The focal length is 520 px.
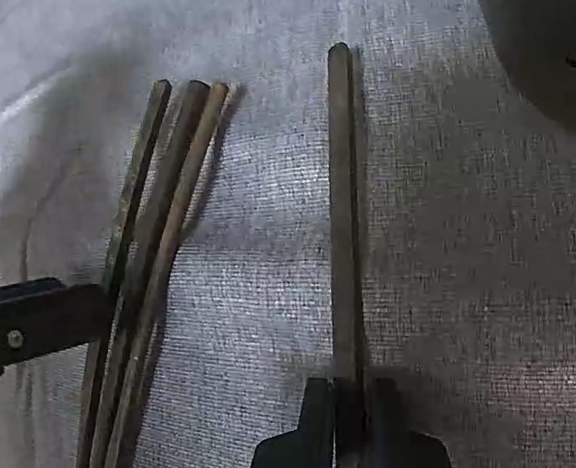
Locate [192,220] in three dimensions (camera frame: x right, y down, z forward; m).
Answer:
(-0.031, -0.004, 0.163)

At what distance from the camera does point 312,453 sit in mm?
92

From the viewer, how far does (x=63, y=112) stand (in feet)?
0.750

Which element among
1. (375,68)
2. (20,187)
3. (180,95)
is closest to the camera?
(375,68)

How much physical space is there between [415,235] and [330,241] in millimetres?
23

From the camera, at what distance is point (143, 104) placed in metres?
0.195

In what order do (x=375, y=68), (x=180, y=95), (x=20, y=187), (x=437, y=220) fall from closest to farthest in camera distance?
(x=437, y=220), (x=375, y=68), (x=180, y=95), (x=20, y=187)

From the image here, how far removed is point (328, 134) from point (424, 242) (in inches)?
1.65

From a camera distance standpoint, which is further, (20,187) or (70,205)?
(20,187)

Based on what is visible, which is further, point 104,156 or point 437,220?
point 104,156

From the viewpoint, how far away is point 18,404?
0.651 ft

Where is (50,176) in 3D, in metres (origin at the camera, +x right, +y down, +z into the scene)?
(-0.110, -0.027, 0.220)

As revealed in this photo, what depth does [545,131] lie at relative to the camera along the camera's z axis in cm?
11.2

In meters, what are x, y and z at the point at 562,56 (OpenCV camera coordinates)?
(0.049, -0.033, 0.082)

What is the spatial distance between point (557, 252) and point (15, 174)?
246mm

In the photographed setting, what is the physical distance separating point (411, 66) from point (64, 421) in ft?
0.570

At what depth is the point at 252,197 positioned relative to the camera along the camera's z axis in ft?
0.503

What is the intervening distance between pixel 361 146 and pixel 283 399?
71 mm

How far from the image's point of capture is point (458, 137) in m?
0.124

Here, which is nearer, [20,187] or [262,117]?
[262,117]

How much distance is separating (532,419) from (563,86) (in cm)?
7.1

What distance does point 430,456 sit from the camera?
0.287ft

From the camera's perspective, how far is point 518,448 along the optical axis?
0.323ft
